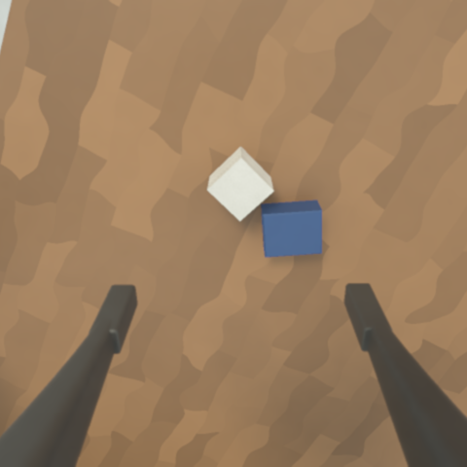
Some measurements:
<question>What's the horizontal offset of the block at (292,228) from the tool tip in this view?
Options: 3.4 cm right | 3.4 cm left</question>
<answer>3.4 cm right</answer>
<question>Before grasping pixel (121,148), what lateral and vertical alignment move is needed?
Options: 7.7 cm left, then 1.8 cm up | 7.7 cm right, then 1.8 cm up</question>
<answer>7.7 cm left, then 1.8 cm up</answer>
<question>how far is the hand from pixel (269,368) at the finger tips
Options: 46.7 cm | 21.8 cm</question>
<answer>21.8 cm</answer>
